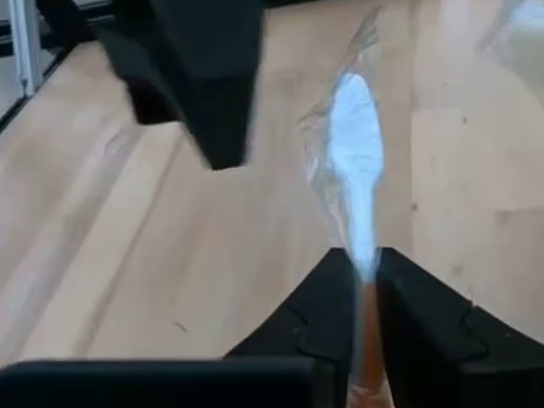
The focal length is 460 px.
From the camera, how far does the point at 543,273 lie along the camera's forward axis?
8.63 inches

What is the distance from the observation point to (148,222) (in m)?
0.344

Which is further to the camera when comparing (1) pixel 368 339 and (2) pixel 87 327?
(2) pixel 87 327

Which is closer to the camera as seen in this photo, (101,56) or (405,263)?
(405,263)

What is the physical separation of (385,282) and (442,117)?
0.864 ft

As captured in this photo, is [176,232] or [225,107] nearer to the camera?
[225,107]

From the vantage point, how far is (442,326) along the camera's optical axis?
0.215 ft

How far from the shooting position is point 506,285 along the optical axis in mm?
222

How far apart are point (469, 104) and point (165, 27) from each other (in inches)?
10.61

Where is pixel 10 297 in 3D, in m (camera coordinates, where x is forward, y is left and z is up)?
(0.336, 0.179, -0.064)

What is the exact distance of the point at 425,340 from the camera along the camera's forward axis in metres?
0.067

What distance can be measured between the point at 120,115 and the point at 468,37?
13.11 inches

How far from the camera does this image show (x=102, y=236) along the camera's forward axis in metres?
0.349

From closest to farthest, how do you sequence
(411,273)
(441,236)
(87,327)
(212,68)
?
(411,273) < (212,68) < (441,236) < (87,327)

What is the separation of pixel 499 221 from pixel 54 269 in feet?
0.977

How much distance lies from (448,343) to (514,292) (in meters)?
0.187

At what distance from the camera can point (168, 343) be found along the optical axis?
0.268 meters

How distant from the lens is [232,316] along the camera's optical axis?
0.266m

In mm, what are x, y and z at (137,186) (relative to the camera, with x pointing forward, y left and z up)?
(376, 106, 14)

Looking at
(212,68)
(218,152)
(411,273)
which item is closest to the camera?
(411,273)

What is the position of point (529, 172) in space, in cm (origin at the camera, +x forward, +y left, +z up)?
(26.2, -15.5, 1.9)

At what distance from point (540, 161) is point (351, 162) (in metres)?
0.214

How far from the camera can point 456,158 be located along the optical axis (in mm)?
288
